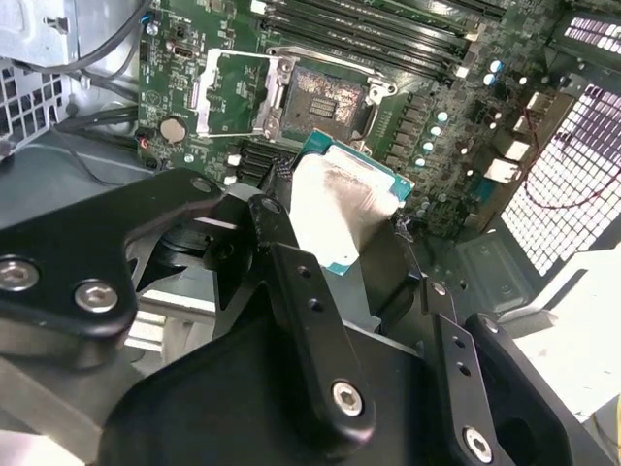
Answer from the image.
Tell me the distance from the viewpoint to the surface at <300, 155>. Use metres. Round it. I'd say 0.14 metres.
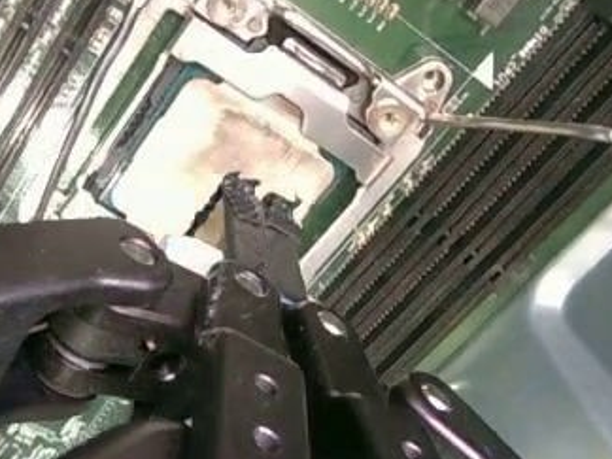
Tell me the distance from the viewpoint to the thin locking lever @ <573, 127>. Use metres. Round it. I'd say 0.18 metres.
